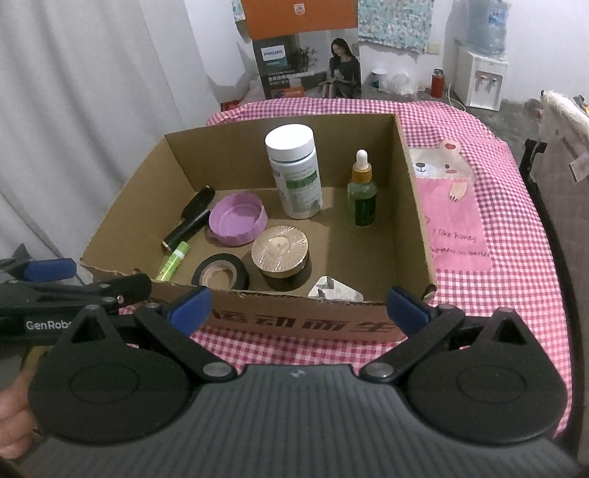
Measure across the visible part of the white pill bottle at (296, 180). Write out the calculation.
True size ≈ 11.4 cm
Edge pixels: (286, 124), (303, 219)
Apparent size = sqrt((303 - 286)^2 + (219 - 124)^2) = 97 px
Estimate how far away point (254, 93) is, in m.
1.352
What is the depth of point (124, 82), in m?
1.003
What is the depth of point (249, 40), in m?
1.454
